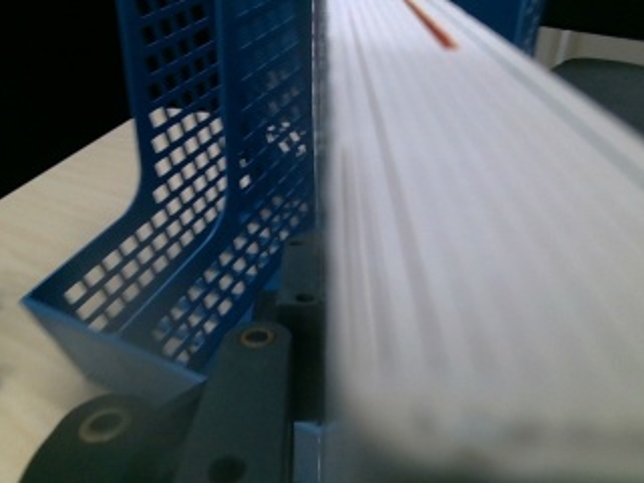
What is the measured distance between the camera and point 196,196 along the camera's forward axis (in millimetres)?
390

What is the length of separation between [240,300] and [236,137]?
0.128 meters

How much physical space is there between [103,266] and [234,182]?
0.119m

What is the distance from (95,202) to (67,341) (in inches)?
11.47

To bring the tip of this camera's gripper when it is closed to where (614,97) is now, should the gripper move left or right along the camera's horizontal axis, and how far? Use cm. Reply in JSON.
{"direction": "right", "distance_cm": 67.7}

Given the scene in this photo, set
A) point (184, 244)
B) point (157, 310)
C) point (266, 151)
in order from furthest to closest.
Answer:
1. point (184, 244)
2. point (266, 151)
3. point (157, 310)

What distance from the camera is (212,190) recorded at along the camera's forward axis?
40.9 cm

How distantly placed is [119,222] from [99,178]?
11.13 inches

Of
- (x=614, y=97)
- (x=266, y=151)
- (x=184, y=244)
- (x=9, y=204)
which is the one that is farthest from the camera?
(x=614, y=97)

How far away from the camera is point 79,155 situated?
61.3 cm

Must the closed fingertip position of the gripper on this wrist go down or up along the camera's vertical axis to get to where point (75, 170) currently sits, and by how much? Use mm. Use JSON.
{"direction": "up", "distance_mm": 103}

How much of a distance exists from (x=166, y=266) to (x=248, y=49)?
0.193m

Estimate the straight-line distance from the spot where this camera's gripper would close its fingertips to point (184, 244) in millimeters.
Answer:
308

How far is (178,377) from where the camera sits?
0.216 m

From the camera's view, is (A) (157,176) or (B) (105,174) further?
(B) (105,174)

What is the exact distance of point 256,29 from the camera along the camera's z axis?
29.5cm

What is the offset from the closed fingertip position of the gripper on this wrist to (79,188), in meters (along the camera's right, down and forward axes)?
(-0.314, -0.074, 0.433)

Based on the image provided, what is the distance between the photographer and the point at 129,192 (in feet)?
1.715

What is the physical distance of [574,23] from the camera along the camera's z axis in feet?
2.988

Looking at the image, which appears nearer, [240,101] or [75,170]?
[240,101]

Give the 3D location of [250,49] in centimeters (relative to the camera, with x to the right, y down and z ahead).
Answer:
(-4.7, -12.7, 28.6)

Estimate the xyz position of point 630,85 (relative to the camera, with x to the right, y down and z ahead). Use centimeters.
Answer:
(74.5, -37.7, 106.3)

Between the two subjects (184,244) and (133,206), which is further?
(184,244)

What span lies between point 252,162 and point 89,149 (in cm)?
42.9

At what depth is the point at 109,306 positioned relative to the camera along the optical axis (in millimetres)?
331

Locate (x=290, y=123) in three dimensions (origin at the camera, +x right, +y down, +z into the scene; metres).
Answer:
(-0.025, -0.094, 0.349)

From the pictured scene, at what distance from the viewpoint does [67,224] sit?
1.594 ft
